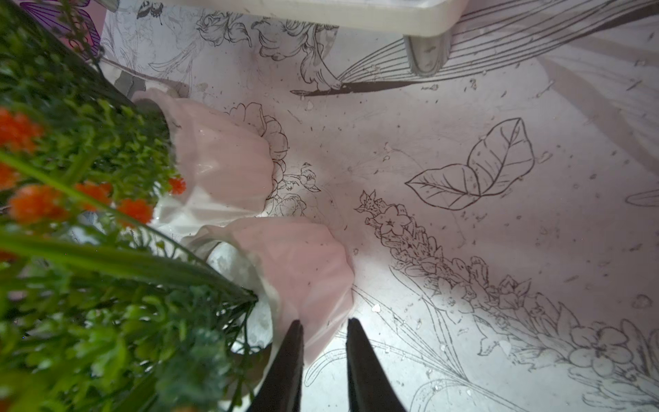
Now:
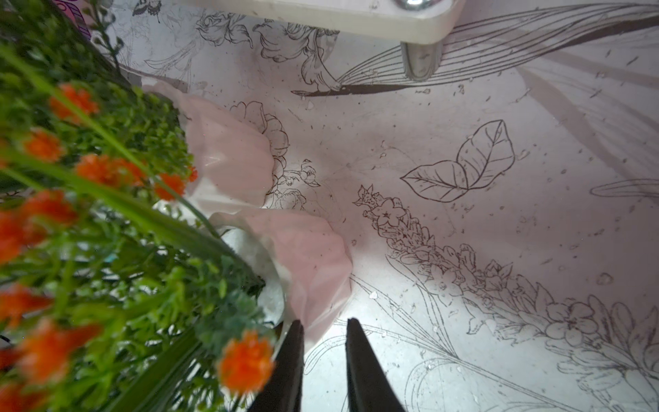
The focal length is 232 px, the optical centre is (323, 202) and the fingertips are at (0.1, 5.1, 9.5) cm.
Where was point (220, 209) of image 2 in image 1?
[215, 218]
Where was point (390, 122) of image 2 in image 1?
[394, 122]
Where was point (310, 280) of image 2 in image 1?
[303, 297]
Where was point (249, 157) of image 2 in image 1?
[245, 162]
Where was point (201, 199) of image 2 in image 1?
[195, 208]
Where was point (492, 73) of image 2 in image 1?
[508, 65]
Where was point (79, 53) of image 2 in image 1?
[55, 64]
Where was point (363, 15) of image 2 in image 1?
[358, 6]
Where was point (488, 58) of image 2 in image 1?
[504, 48]
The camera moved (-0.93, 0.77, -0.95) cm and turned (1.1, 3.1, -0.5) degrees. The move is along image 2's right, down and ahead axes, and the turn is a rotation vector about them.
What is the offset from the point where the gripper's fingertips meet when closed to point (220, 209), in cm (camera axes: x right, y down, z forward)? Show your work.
In image 1: (215, 218)
Lens distortion: small
With the camera's turn undone = (215, 218) rotated by (-1.1, -3.1, 0.5) degrees = (199, 222)
Shift in x = 199 - 220 = -21 px
Pixels from centre = 199 - 323 = -124 px
Depth = (focal length * move right - pixels from centre * move ahead) / shift = (232 * (-0.93) - (-124) * (-0.95)) / (-21) = (-215.76 - 117.8) / (-21) = -333.56 / (-21) = 15.9 cm
Right of the camera = (x - centre x) * depth / focal length = (220 - 323) * 15.9 / 232 = -7.1 cm
Down from the camera = (y - centre y) * depth / focal length = (209 - 202) * 15.9 / 232 = 0.5 cm
From the fingertips = (right, down, depth) - fingertips = (-7.1, 0.5, 15.9) - (0.1, 5.1, 9.5) = (-7.2, -4.6, 6.4) cm
Is that point where the fingertips would close? no
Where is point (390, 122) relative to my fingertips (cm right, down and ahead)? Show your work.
In image 1: (394, 122)
Lens distortion: small
With the camera's turn undone = (394, 122) rotated by (-1.1, -3.1, 0.5) degrees = (381, 129)
Shift in x = 381 - 390 = -9 px, too small to triangulate
Estimated depth ~ 16.8 cm
Right of the camera ~ 4.9 cm
Down from the camera ~ -5.4 cm
From the fingertips = (right, down, depth) - fingertips = (4.9, -5.4, 16.8) - (0.1, 5.1, 9.5) = (4.8, -10.5, 7.3) cm
Is that point where the fingertips would close? no
